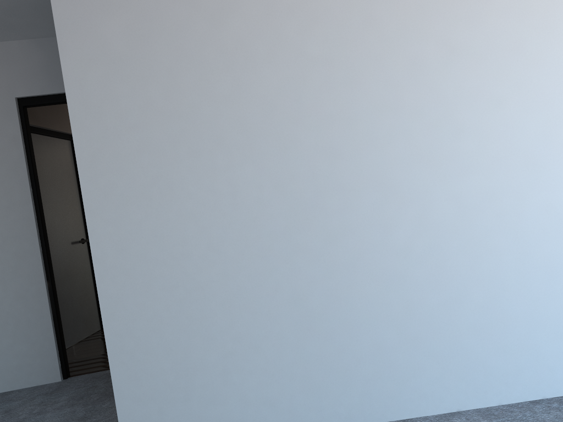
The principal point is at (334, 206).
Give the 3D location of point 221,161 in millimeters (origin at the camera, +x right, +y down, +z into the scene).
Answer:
(-508, -200, 2179)

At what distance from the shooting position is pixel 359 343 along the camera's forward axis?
220cm

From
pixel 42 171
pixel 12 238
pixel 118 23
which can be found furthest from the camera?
pixel 42 171

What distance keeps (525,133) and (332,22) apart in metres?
1.00

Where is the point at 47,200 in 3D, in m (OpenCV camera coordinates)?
(-2.70, -0.05, 4.55)

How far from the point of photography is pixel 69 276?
15.5ft

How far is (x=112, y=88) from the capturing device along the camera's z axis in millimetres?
2169

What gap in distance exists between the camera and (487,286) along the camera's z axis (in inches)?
86.5

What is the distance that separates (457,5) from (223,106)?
114 centimetres

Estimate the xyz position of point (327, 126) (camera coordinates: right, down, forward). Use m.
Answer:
(-0.03, -0.36, 2.18)

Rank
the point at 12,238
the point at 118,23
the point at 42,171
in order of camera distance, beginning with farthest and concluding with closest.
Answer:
the point at 42,171
the point at 12,238
the point at 118,23

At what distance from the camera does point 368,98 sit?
2174mm

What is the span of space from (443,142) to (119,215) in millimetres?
1500

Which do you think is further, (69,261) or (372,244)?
(69,261)

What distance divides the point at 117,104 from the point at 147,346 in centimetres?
110

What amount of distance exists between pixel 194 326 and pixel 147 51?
1.25 meters

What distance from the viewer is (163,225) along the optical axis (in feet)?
7.16

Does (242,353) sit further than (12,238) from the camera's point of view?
No

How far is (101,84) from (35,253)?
6.48ft

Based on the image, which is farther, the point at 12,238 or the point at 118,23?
the point at 12,238

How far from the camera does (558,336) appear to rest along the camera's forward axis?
220cm

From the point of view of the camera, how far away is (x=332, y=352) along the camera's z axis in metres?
2.20

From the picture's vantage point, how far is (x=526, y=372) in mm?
2204
